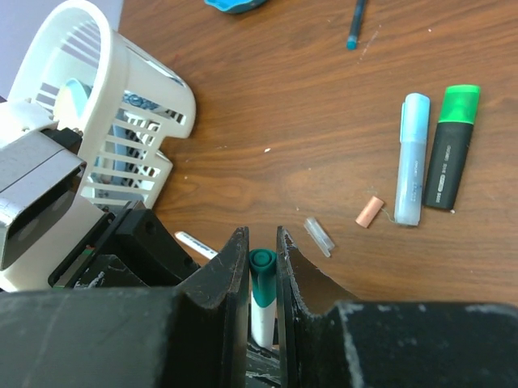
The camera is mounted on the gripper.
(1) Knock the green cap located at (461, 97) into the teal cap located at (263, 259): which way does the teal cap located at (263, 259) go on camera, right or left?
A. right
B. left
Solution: B
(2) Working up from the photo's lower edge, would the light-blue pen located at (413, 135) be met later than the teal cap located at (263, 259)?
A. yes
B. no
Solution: A
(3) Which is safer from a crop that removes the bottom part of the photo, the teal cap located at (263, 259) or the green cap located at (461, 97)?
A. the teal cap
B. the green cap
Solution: B
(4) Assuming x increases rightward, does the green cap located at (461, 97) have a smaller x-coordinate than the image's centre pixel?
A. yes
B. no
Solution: B
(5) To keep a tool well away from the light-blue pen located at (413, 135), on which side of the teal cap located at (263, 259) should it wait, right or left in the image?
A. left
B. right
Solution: A
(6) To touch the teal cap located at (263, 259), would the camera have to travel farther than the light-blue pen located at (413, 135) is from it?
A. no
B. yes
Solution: A
